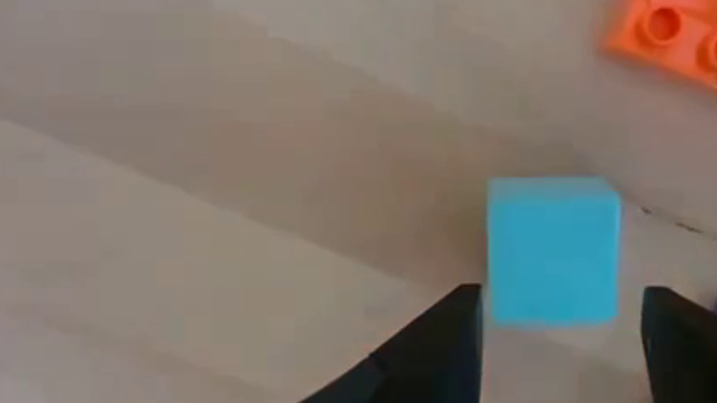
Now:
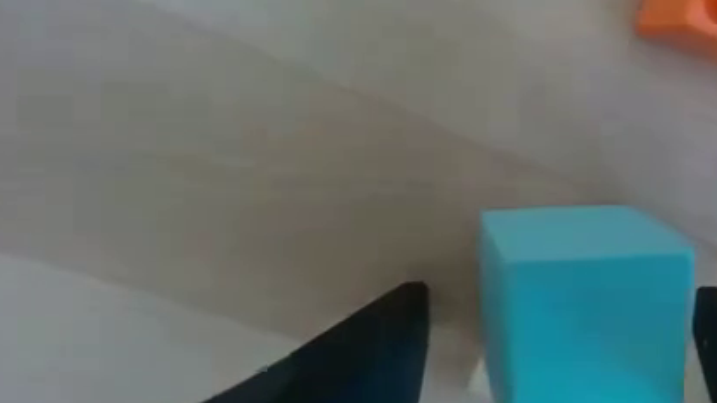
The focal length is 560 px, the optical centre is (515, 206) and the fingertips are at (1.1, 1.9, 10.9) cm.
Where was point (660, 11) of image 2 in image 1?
[607, 38]
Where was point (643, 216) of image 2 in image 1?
[602, 182]
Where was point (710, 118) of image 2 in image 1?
[654, 114]
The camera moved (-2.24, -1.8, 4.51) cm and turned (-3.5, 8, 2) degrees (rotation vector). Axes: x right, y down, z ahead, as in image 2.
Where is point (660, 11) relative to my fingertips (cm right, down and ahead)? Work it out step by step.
Match in image 1: (607, 38)
Lens distortion: small
Corrected for the turn = (607, 38) rotated by (3.5, -8, -2) degrees = (523, 0)
Shift in x = 523 - 660 = -137 px
Pixels from centre = 523 - 515 = 8 px
Depth = (focal length * move right - pixels from centre * move ahead) / shift = (560 * (-2.24) - 8 * 4.51) / (-137) = (-1254.4 - 36.08) / (-137) = -1290.48 / (-137) = 9.4 cm
Right of the camera = (x - centre x) * depth / focal length = (660 - 515) * 9.4 / 560 = 2.4 cm
Down from the camera = (y - centre y) * depth / focal length = (11 - 206) * 9.4 / 560 = -3.3 cm
From the fingertips = (right, down, depth) - fingertips = (2.4, -3.3, 9.4) - (1.1, 1.9, 10.9) = (1.3, -5.2, -1.5) cm
Would the fingertips close on that exact spot? no
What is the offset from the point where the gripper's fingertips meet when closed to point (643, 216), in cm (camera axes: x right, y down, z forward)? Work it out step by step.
Match in image 1: (602, 182)
Lens distortion: small
Corrected for the turn = (602, 182) rotated by (3.5, -8, -2) degrees = (522, 146)
Shift in x = 522 - 643 = -121 px
Pixels from centre = 522 - 515 = 7 px
Depth = (focal length * move right - pixels from centre * move ahead) / shift = (560 * (-2.24) - 7 * 4.51) / (-121) = (-1254.4 - 31.57) / (-121) = -1285.97 / (-121) = 10.6 cm
Right of the camera = (x - centre x) * depth / focal length = (643 - 515) * 10.6 / 560 = 2.4 cm
Down from the camera = (y - centre y) * depth / focal length = (216 - 206) * 10.6 / 560 = 0.2 cm
From the fingertips = (right, down, depth) - fingertips = (2.4, 0.2, 10.6) - (1.1, 1.9, 10.9) = (1.3, -1.7, -0.3) cm
Would the fingertips close on that exact spot? maybe
